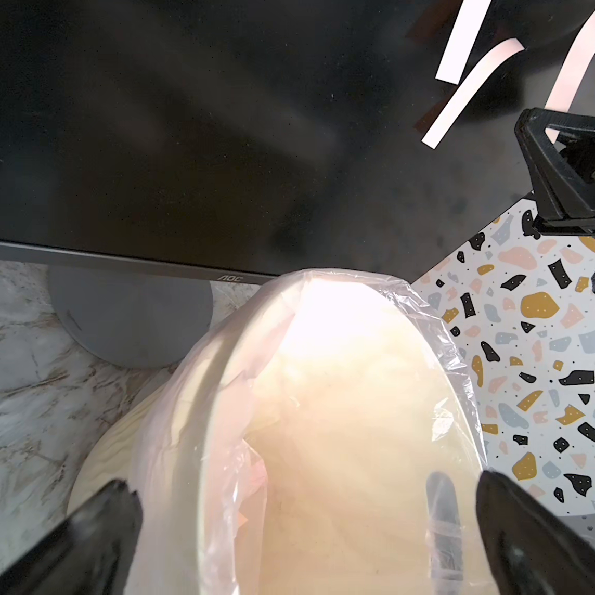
Input: Move the jaws to point at the monitor at pixel (86, 105): how far each way in inches? Roughly is fine. Answer in a sentence.
Output: For a straight-on approach to the monitor at pixel (86, 105), shift the end effector 4 inches to the left and 3 inches up.
Input: find the forward offset of the monitor at pixel (86, 105) from the fingertips along the gripper's axis
Use inches. Roughly is fine. Answer in a sentence.
Output: The approach depth from the fingertips to the monitor at pixel (86, 105) is about 4 inches.
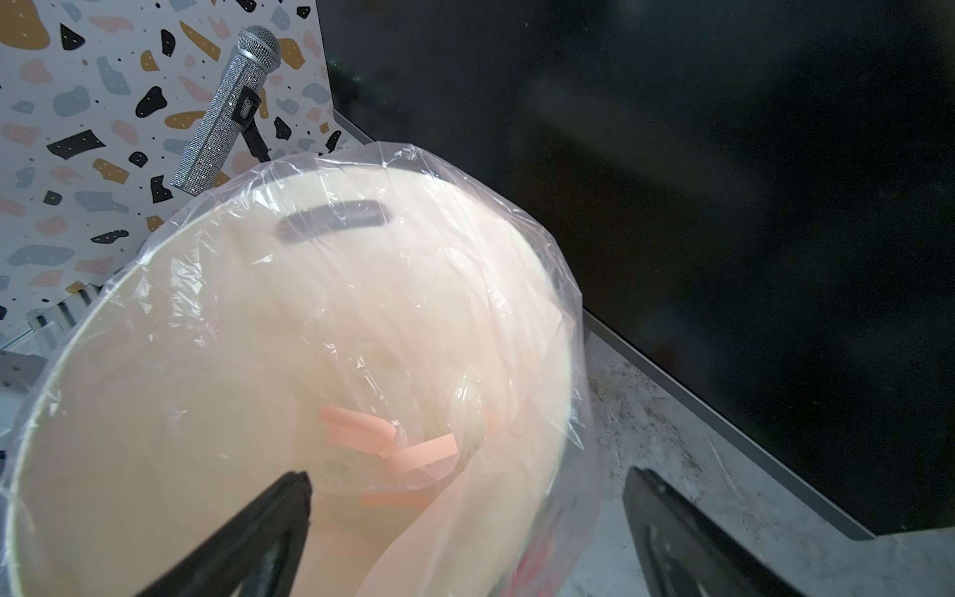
Input: find the forward offset of the white bin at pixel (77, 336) from the fingertips along the gripper's axis
Use inches. Roughly is fine. Answer in a sentence.
Output: The approach depth from the fingertips to the white bin is about 3 inches.
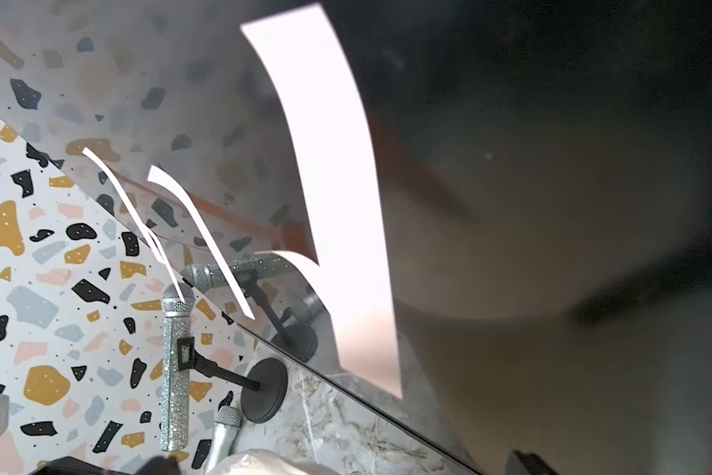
Input: find the forward offset of the big curled sticky note at pixel (334, 177) from the fingertips along the gripper's axis
Use inches. Roughly is fine. Answer in a sentence.
Output: The approach depth from the fingertips to the big curled sticky note at pixel (334, 177) is about 1 inch.
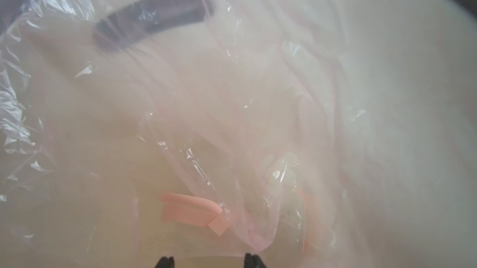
Input: find the forward offset of the crumpled pink sticky note from the fingertips along the gripper's axis
Use inches. Roughly is fine. Answer in a sentence.
Output: The approach depth from the fingertips to the crumpled pink sticky note is about 5 inches.
